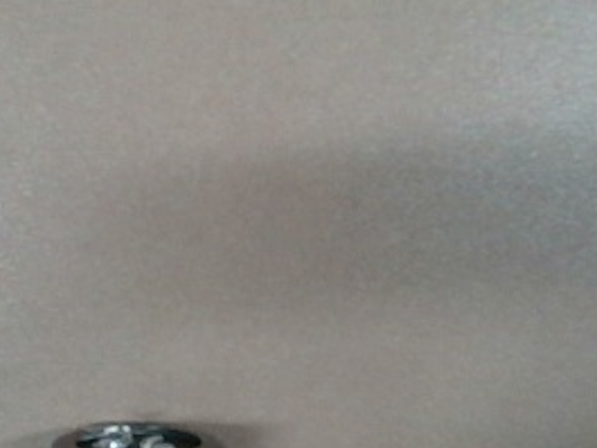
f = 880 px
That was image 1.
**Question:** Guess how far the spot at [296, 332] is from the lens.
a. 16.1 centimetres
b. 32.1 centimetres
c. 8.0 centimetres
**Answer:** a

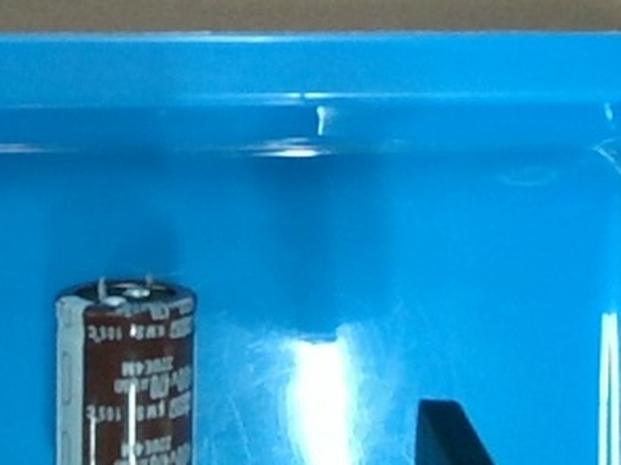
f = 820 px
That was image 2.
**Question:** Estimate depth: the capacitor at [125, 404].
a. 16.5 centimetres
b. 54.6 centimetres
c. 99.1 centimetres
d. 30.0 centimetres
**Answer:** a

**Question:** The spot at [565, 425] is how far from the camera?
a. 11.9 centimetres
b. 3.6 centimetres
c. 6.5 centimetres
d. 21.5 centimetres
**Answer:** d

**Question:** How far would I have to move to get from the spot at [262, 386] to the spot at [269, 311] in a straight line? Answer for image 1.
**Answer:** 1.4 centimetres

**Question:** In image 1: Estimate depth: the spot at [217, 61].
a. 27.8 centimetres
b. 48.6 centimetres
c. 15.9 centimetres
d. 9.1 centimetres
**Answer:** c

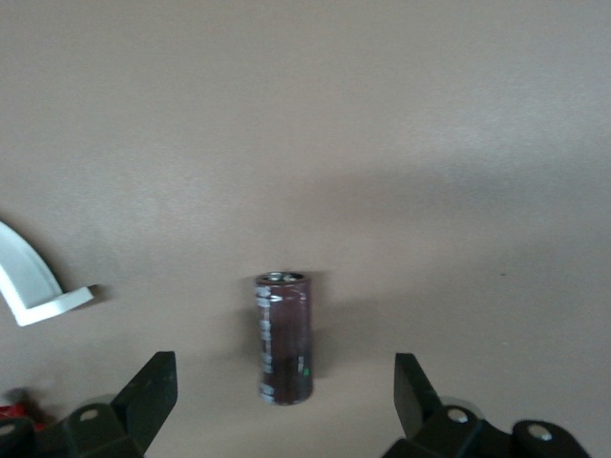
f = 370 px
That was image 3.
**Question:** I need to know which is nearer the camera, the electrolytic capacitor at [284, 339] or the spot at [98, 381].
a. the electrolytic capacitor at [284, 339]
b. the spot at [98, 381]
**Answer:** a

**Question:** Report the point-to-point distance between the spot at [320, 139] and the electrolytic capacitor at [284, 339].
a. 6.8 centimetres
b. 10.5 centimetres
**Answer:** b

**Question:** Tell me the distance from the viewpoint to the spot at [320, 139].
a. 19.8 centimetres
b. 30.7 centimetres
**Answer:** a

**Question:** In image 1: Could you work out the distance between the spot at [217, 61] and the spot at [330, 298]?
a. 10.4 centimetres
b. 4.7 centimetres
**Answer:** b

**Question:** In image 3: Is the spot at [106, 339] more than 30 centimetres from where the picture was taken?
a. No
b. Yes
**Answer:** a

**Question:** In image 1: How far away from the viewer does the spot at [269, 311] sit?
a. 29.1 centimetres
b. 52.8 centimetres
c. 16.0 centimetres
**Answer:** c

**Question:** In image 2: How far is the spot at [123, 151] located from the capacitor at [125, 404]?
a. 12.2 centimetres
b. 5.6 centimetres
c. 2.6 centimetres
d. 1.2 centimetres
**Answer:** b

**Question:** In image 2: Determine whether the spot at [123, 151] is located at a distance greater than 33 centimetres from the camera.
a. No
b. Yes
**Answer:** a

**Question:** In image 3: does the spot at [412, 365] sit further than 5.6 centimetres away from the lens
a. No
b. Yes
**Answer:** b

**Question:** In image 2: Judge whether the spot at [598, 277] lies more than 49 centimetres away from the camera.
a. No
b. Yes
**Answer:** a

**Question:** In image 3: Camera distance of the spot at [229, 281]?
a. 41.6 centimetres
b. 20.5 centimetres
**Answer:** b

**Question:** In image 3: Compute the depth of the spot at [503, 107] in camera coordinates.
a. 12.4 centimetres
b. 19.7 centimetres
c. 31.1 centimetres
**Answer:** b

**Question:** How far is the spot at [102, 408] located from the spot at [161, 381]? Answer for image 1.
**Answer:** 1.2 centimetres

